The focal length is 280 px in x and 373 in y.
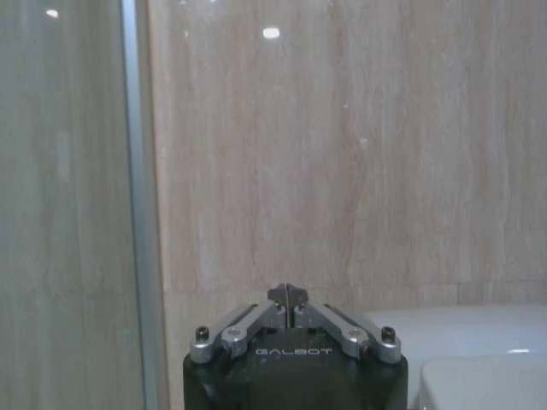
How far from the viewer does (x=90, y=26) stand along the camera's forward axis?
1.781 feet

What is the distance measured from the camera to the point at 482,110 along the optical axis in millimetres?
525

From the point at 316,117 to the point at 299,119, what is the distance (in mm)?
33

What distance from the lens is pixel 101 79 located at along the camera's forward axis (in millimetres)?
544

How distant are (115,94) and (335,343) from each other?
1.888 feet

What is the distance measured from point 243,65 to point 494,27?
0.474 metres

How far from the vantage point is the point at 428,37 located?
522 millimetres

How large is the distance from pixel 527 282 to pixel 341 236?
0.363m

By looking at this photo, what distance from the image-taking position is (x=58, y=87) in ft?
1.818

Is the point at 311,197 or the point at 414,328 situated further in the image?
the point at 311,197

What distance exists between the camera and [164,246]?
1.809 feet

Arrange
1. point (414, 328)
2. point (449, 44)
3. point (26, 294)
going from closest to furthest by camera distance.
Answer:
point (414, 328) → point (449, 44) → point (26, 294)

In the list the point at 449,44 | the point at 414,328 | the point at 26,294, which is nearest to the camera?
the point at 414,328

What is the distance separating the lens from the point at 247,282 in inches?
21.55

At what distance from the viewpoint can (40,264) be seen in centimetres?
56.3

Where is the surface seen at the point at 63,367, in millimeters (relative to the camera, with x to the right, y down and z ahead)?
(-436, 242, 566)

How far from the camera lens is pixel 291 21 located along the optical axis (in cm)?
53.2

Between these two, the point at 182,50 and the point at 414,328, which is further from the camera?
the point at 182,50

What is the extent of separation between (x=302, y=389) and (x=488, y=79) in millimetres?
615

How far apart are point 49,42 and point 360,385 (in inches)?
28.48

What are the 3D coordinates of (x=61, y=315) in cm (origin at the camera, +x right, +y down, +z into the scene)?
(-43.8, 16.2, 56.3)

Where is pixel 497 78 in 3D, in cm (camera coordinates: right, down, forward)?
(41.4, -18.5, 52.2)
